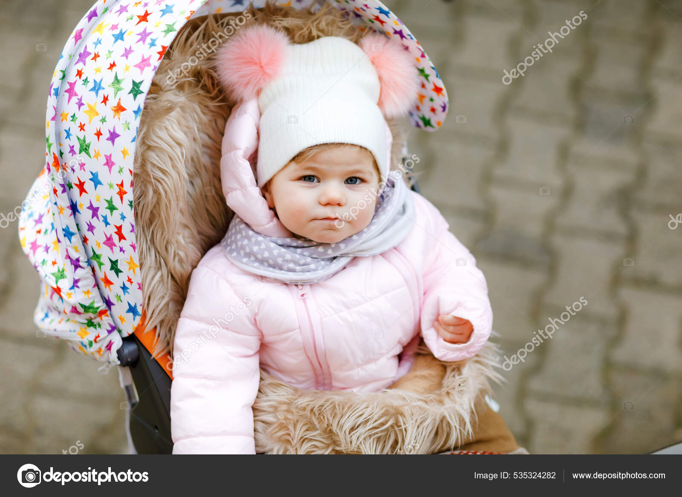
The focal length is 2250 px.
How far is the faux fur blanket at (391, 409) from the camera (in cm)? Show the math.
Opposite edges: (252, 407), (490, 390)
Physical size ≈ 24.2 cm
Size in pixels = √((490 - 252)² + (407 - 390)²) = 239 px
Distance from the camera = focal length · physical size / size in pixels = 2250 · 24.2 / 239 = 227.8 cm
